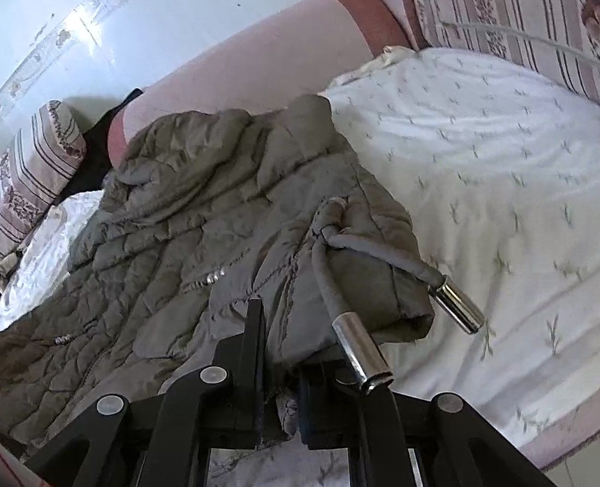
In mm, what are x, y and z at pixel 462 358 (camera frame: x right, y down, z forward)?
(101, 72, 182)

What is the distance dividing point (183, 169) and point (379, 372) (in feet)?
1.363

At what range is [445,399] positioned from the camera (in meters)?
0.071

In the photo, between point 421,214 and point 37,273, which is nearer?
point 421,214

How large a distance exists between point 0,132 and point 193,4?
949mm

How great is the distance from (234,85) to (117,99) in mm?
528

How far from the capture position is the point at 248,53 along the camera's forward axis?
2.205ft

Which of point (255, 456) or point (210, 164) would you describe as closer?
point (255, 456)

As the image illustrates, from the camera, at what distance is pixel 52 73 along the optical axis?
81.1 centimetres

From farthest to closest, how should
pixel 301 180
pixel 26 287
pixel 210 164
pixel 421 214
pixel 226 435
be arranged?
pixel 26 287 → pixel 210 164 → pixel 301 180 → pixel 421 214 → pixel 226 435

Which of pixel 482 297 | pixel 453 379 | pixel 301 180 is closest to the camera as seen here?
pixel 453 379

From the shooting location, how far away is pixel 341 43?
0.643m

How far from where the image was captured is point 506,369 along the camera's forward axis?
0.162 m

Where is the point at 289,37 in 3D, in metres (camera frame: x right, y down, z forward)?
(-0.017, -0.464, 0.654)

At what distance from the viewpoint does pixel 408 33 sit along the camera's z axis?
63.9 centimetres

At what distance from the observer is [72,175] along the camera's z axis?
0.809 metres

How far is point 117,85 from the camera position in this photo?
88.9 centimetres

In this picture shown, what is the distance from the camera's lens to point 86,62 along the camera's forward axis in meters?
0.819

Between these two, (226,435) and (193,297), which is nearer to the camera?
(226,435)

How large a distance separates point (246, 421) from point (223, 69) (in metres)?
0.771

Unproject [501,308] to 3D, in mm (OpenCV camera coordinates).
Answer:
(133, 44, 189)

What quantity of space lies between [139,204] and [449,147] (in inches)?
16.11

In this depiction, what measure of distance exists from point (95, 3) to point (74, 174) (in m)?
0.567
